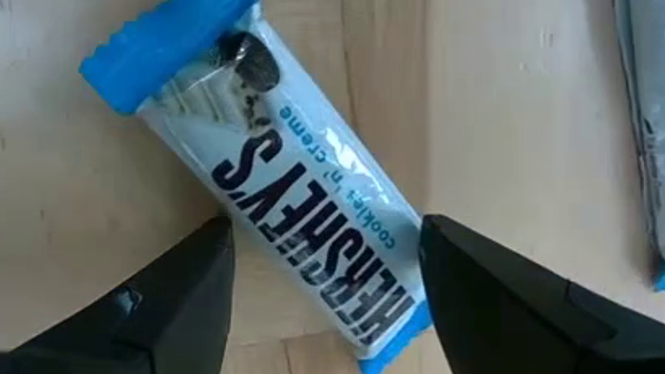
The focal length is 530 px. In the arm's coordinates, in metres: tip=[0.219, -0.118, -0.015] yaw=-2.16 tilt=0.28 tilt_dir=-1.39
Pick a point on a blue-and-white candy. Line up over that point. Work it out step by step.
Blue-and-white candy: at (277, 215)
Spot straight below the gripper: (341, 245)
Gap right in the picture ≈ -0.015 m
Gap up in the picture ≈ 0.009 m
Picture right, in the arm's axes = (cos(yaw), sin(yaw)) = (cos(-2.16), sin(-2.16)) = (-0.556, -0.831)
Picture up, in the arm's axes = (-sin(yaw), cos(yaw)) = (0.831, -0.556)
Move = gap right · picture right + gap up · picture up = -0.015 · (-0.556, -0.831) + 0.009 · (0.831, -0.556) = (0.016, 0.007) m
Goal = tip + move = (0.219, -0.118) + (0.016, 0.007) = (0.235, -0.111) m
Distance to move = √(0.016² + 0.007²) = 0.017 m
Lined up before moving (within 0.02 m)? 0.017 < 0.02, so yes
